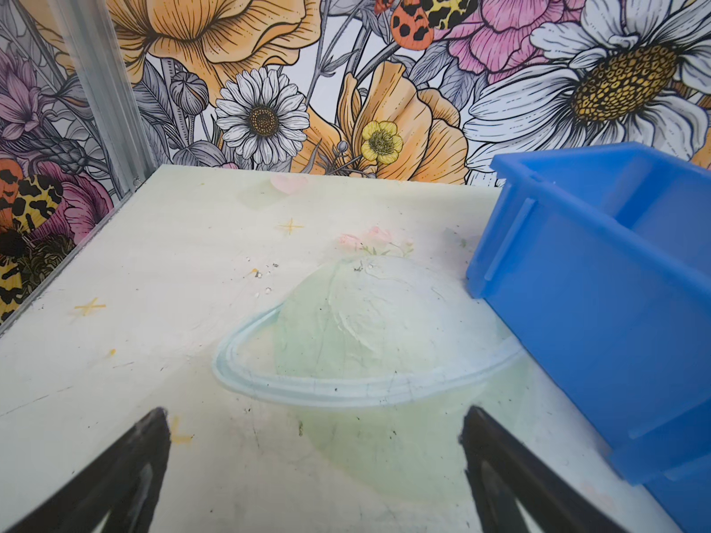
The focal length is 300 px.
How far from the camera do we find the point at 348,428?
19.8 cm

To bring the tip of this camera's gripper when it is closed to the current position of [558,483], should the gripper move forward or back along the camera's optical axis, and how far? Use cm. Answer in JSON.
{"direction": "back", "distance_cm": 2.2}

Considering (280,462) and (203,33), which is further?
(203,33)

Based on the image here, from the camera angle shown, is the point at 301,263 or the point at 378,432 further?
the point at 301,263

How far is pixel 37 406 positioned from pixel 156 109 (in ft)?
1.22

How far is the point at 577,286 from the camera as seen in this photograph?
213mm

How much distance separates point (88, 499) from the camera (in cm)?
5.6

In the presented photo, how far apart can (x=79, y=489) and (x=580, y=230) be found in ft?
0.83

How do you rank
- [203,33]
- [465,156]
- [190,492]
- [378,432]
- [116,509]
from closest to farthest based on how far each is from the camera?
[116,509], [190,492], [378,432], [203,33], [465,156]

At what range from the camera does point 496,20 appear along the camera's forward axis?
355 millimetres

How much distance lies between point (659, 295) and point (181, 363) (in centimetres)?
29.1

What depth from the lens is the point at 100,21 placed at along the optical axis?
31.4 centimetres

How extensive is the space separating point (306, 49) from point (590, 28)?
32.4 centimetres

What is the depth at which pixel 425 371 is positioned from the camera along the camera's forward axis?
9.25 inches

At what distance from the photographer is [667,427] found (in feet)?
0.58

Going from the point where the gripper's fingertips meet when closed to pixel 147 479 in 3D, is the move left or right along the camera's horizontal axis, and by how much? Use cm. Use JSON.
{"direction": "left", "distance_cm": 4.4}

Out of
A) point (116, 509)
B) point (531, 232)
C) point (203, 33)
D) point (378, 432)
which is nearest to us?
point (116, 509)

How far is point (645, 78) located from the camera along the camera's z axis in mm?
403

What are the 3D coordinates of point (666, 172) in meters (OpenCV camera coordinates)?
(0.252, -0.073, 0.279)

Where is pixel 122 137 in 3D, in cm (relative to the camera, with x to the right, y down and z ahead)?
(-32.7, -17.0, 37.7)

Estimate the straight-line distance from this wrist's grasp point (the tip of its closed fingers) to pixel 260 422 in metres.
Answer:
0.12

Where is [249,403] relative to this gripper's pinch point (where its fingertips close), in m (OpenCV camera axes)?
(-0.061, 0.039, 0.105)

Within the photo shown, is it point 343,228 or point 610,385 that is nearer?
point 610,385

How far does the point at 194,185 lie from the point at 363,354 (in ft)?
1.05

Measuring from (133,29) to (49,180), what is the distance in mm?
202

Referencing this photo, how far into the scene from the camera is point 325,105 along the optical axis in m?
0.40

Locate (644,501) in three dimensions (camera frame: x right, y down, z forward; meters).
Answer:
(0.162, 0.125, 0.198)
